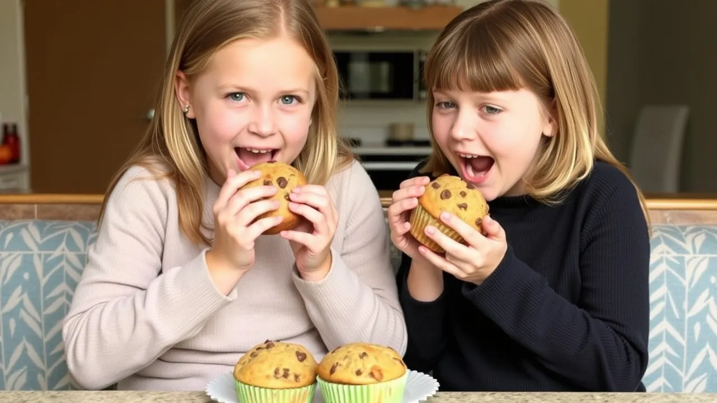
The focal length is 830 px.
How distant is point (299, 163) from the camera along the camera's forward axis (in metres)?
1.65

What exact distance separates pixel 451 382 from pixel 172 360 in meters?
0.53

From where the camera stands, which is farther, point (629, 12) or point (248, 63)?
point (629, 12)

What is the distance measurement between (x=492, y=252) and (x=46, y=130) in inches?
213

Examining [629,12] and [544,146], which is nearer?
[544,146]

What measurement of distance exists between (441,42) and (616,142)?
5.99 metres

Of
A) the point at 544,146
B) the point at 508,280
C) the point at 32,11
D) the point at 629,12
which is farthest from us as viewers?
the point at 629,12

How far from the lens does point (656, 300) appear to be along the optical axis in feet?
5.88

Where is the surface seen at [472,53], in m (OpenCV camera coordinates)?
(0.20, -0.26, 1.46)

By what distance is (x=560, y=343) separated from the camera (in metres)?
1.37

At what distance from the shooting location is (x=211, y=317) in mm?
1497

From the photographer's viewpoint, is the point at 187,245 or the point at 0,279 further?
the point at 0,279

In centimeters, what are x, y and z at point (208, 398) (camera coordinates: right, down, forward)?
(-19, 25, 104)

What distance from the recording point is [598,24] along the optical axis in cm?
589

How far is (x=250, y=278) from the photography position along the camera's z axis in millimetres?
1564

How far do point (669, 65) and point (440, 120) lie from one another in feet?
17.9

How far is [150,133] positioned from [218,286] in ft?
1.51

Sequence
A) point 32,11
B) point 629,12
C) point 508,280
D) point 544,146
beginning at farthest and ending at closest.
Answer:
point 629,12, point 32,11, point 544,146, point 508,280

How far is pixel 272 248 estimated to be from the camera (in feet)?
5.22

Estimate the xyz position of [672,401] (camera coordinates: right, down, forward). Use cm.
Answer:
(38, 24, 99)

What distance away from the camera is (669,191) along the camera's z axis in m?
5.77

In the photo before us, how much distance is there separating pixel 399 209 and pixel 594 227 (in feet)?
1.20

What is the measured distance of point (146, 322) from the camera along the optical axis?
1336 millimetres
